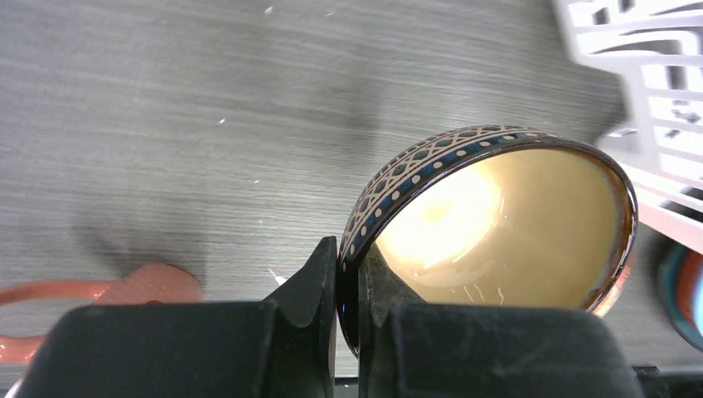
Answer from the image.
| real distance the spot at column 543, row 108 to the spot at column 484, row 213 | 0.154m |
| the spot at column 586, row 140 depth (from camera) | 0.293m |
| sensor-to-spot at column 484, row 213 distance | 0.171m |
